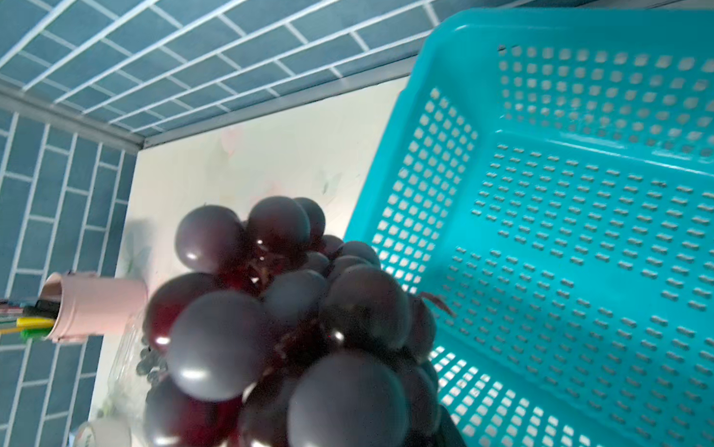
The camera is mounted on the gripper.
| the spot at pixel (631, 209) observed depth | 0.244 meters |
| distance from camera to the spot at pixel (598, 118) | 0.244 meters |
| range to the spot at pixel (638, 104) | 0.216 meters |
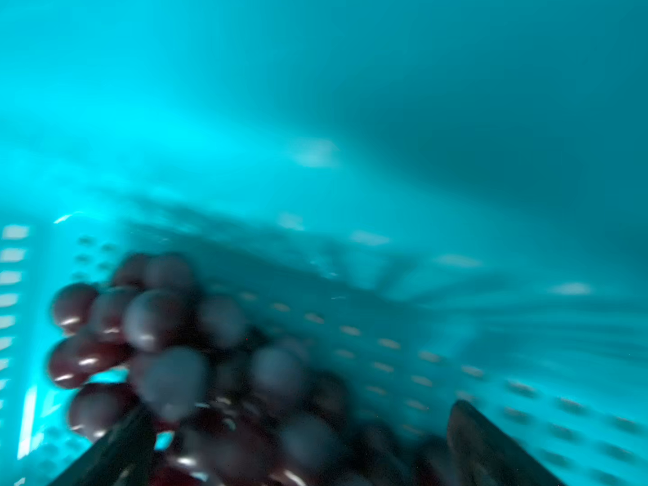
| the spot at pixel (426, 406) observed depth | 0.121 meters |
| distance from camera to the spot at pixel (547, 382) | 0.114 meters |
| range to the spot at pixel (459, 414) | 0.089 meters |
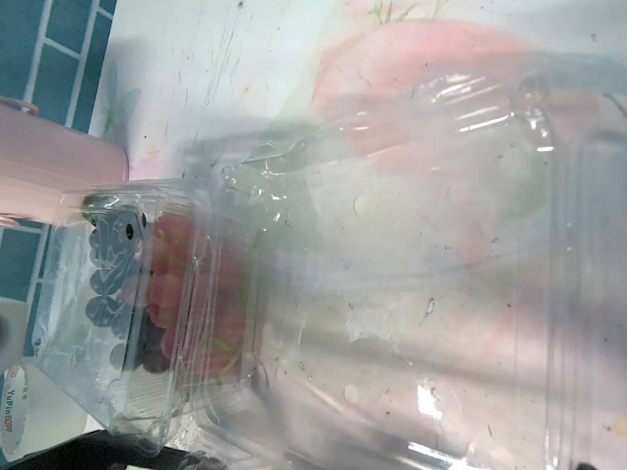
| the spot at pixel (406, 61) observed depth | 0.199 meters |
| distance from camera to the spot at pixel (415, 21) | 0.199 meters |
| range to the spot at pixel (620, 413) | 0.105 meters |
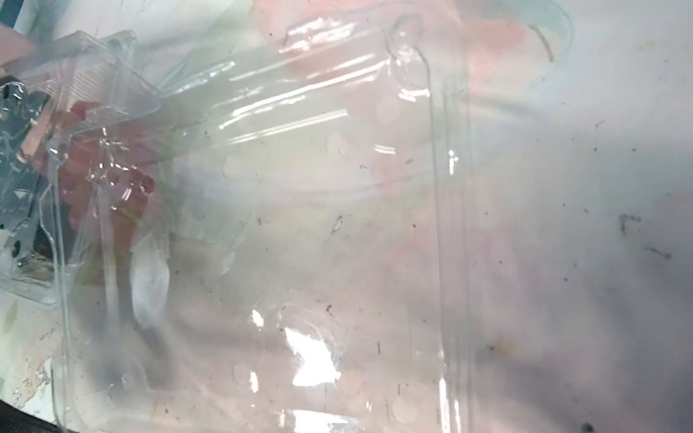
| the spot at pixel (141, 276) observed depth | 0.243 meters |
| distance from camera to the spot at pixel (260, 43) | 0.246 meters |
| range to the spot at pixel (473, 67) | 0.181 meters |
